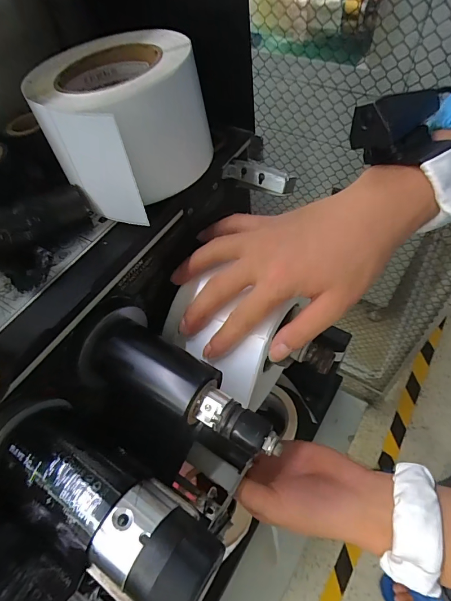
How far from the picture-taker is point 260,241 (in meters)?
0.282

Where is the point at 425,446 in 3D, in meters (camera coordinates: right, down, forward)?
(0.591, 0.432, 1.082)

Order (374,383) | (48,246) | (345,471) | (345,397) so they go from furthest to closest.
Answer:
1. (374,383)
2. (345,397)
3. (345,471)
4. (48,246)

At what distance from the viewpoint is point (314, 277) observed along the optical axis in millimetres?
254

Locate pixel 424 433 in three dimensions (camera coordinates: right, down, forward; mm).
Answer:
(601, 400, 1103)

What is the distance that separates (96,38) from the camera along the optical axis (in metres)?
0.312

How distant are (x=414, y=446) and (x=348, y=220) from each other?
1.080 meters

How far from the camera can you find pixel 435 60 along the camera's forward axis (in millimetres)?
440

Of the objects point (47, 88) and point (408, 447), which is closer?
point (47, 88)

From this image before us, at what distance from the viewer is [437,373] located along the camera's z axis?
120.7 centimetres

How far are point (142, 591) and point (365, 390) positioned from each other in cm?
104.6

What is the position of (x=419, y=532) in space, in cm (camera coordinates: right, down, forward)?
(14.1, 16.8, 26.6)

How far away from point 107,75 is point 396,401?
117.7cm

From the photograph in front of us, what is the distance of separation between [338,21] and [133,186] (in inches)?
16.21

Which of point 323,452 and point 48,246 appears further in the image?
point 323,452

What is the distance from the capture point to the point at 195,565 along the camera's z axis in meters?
0.187

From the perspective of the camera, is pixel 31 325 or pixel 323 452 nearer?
pixel 31 325

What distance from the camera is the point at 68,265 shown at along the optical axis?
0.279m

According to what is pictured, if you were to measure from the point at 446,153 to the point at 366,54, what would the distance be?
1.063 feet

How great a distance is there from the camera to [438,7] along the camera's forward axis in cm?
40.2

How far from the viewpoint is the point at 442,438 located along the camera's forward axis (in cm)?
109.0

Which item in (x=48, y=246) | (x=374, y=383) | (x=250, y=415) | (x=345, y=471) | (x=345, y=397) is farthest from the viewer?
(x=374, y=383)

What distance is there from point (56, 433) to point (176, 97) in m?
0.251
